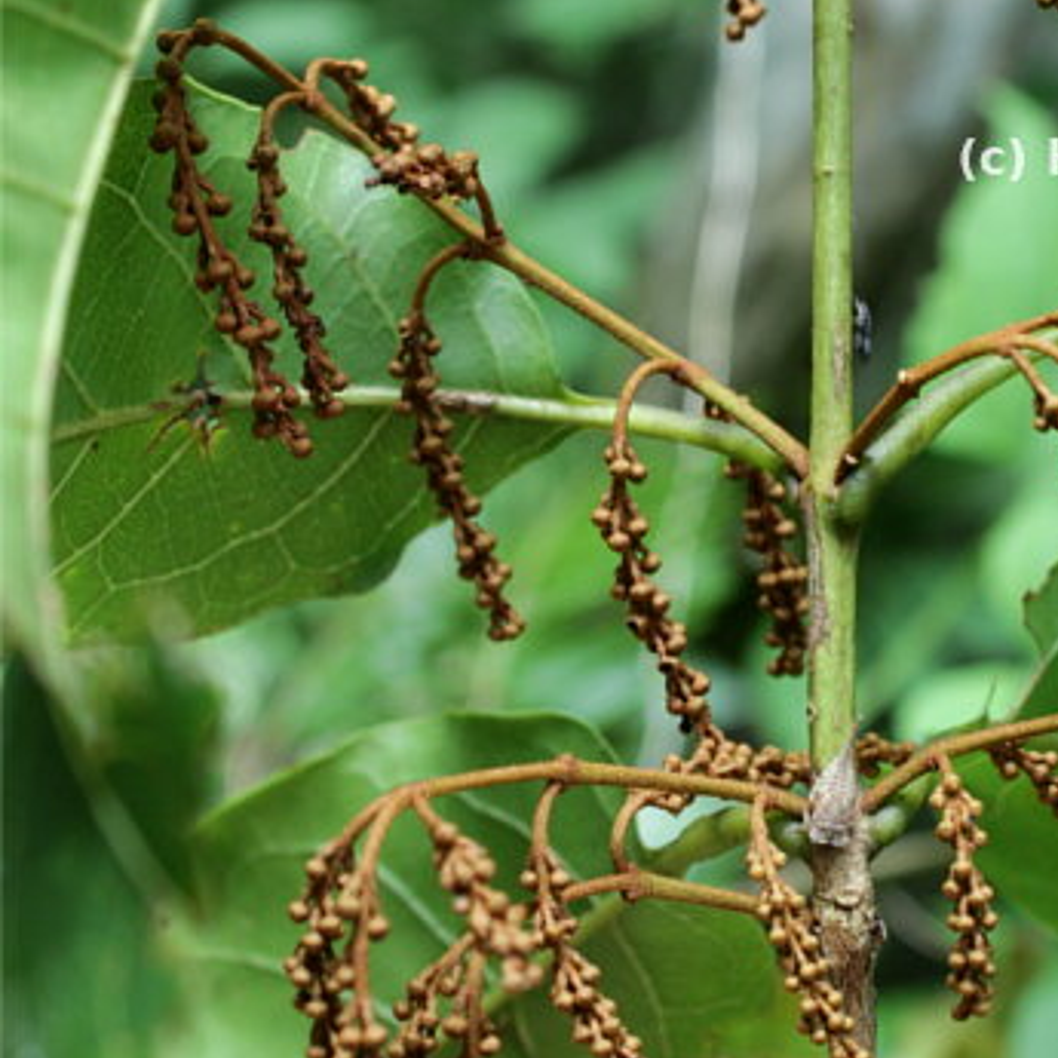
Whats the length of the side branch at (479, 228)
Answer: About 9.5 cm, I think.
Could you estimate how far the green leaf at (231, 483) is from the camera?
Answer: 45.1 cm.
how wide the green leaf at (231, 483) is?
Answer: Probably around 7.4 cm.
